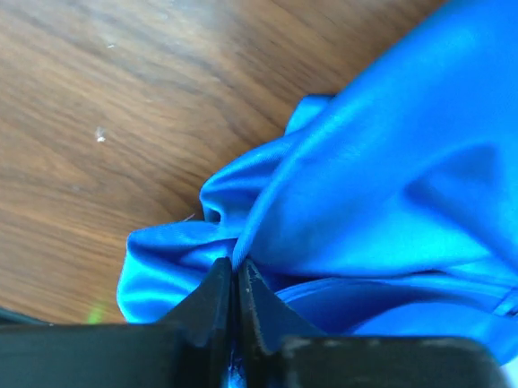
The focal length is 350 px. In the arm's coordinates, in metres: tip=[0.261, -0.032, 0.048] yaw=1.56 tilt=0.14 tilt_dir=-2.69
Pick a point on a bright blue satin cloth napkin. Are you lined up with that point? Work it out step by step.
Bright blue satin cloth napkin: at (387, 184)
Where the gripper would land: (237, 240)
Error right in the image ≈ 0.062 m
Error up in the image ≈ 0.027 m
Image right, in the arm's axes = (cos(yaw), sin(yaw)) = (cos(1.56), sin(1.56)) = (0.011, 1.000)
Image up, in the arm's axes = (-sin(yaw), cos(yaw)) = (-1.000, 0.011)
Move = error right × image right + error up × image up = 0.062 × (0.011, 1.000) + 0.027 × (-1.000, 0.011) = (-0.026, 0.062) m
Goal = tip + move = (0.261, -0.032) + (-0.026, 0.062) = (0.235, 0.030) m
Length of the move = √((-0.026)² + 0.062²) = 0.067 m
Lined up (within 0.02 m)? 0.067 ≥ 0.02, so no
